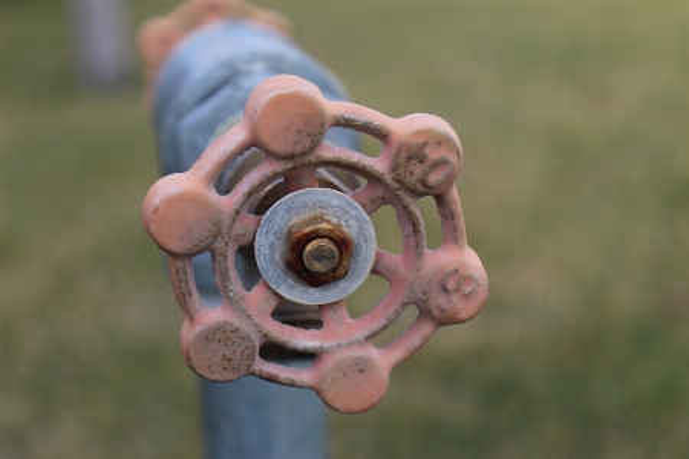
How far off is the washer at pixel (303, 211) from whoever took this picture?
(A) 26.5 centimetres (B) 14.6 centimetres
A
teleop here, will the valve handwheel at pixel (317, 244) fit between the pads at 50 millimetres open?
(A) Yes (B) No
B
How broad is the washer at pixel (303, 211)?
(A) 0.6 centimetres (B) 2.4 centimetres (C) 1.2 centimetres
B
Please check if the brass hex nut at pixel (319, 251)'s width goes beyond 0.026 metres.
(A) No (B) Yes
A
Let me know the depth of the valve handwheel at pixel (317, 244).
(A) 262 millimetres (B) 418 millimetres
A
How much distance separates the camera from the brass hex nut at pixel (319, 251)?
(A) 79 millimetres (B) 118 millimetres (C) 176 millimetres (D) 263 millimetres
D
